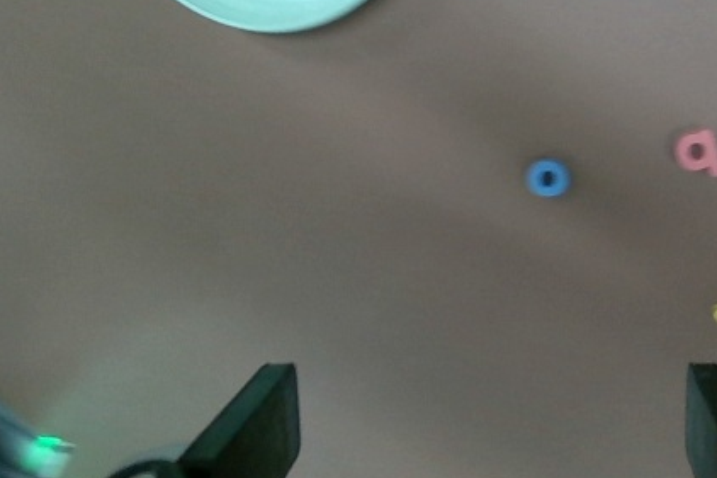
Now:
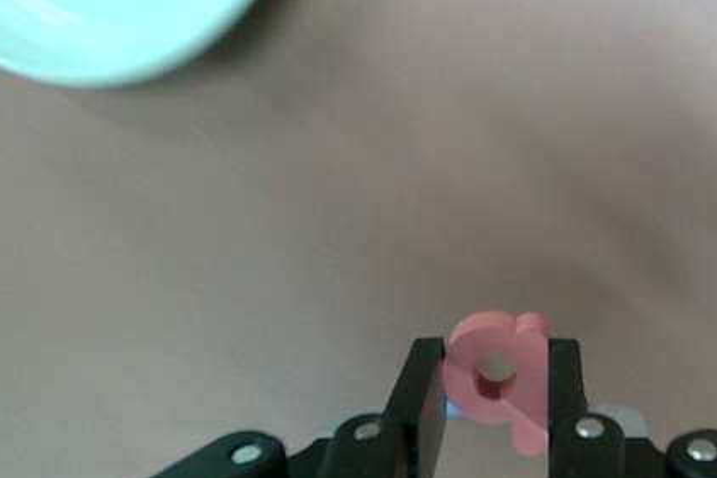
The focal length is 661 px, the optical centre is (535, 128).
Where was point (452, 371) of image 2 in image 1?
moved
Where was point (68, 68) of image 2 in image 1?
[286, 22]
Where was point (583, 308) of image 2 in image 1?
[624, 110]
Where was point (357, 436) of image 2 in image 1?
on the gripper
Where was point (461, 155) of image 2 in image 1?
[535, 31]
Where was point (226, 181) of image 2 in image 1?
[386, 80]
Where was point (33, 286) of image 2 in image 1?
[261, 182]
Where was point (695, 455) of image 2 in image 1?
on the gripper
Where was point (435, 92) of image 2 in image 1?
out of view
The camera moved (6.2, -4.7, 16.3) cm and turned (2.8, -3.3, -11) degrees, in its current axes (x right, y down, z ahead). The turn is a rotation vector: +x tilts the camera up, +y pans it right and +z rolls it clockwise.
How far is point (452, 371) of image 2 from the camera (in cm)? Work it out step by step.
Same point in image 1: it moved, so can't triangulate
Depth ≈ 15.6 cm
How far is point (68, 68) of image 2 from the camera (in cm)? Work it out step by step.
Same point in image 1: (286, 22)
Lens distortion: small
Without the rotation = (286, 22) rotated by (-2.8, 3.3, 11) degrees = (351, 16)
Disparity in x = 351 - 68 = 283 px
Pixels from centre = 351 - 535 = -184 px
Depth = (focal length * move right - pixels from centre * move ahead) / disparity = (661 * 6.2 - (-184) * 16.3) / 283 = (4098.2 - (-2999.2)) / 283 = 7097.4 / 283 = 25.1 cm
